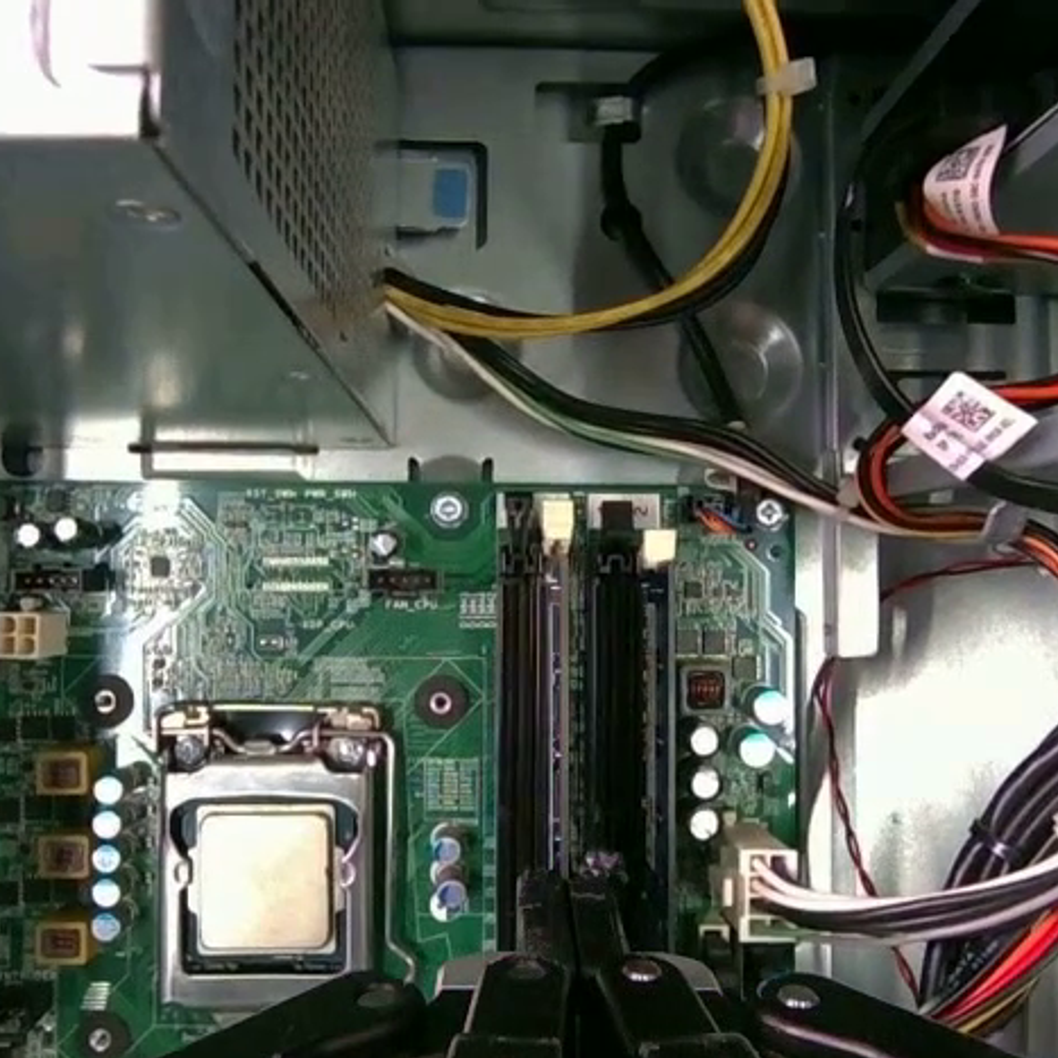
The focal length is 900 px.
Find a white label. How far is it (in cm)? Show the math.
Location: (963, 429)
Opposite edges: (935, 395), (998, 454)
Size in pixels = √((998 − 935)² + (454 − 395)²) = 86 px
Physical size ≈ 1.3 cm
Distance from the camera = focal length × physical size ÷ size in pixels = 900 × 1.3 ÷ 86 = 13.6 cm
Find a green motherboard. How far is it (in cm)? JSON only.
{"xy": [155, 757], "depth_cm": 19.9}
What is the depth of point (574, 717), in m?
0.20
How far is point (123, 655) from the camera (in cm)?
20.1
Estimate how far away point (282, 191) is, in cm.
10.1
